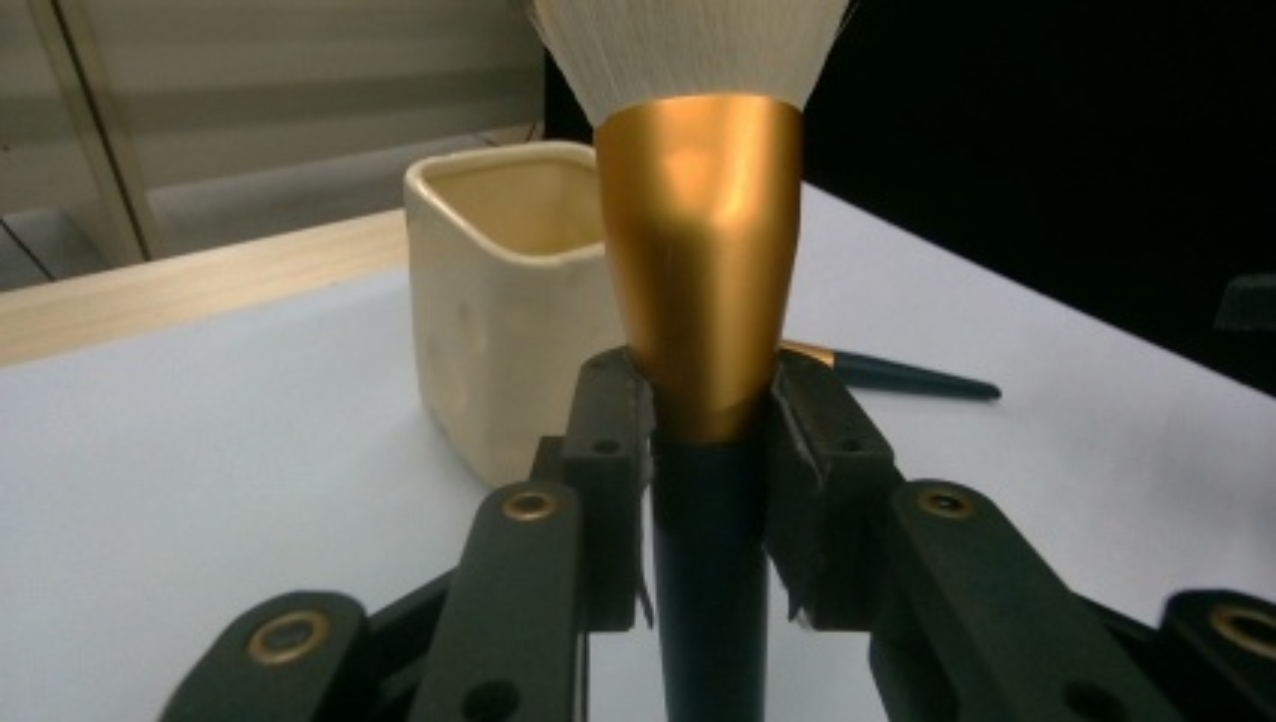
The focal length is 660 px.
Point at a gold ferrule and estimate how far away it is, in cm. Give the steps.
Location: (696, 151)
Endpoints: (698, 97), (698, 443)
Span in pixels = 443 - 97 = 346 px
True span ≈ 3.8 cm
Depth = focal length · true span / span in pixels = 660 · 3.8 / 346 = 7.2 cm
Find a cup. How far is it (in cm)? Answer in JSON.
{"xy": [516, 317], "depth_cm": 19.8}
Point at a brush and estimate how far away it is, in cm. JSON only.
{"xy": [687, 70], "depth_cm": 6.8}
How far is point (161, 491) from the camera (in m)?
0.231
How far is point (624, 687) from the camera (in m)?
0.204
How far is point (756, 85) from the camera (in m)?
0.070
